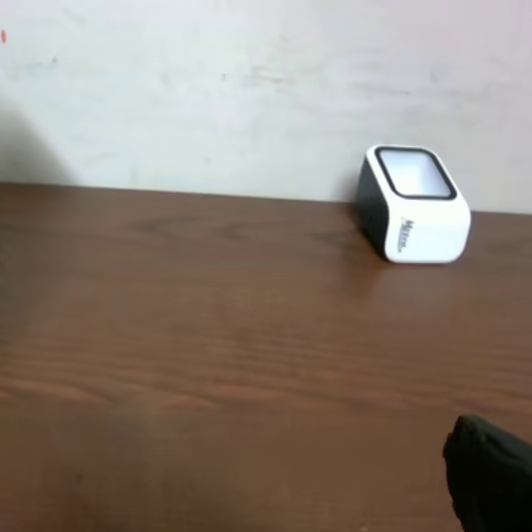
does the tool need to go right to center on the scanner located at (415, 203)
True or false?
true

What's the depth to the scanner located at (415, 203)?
48 cm

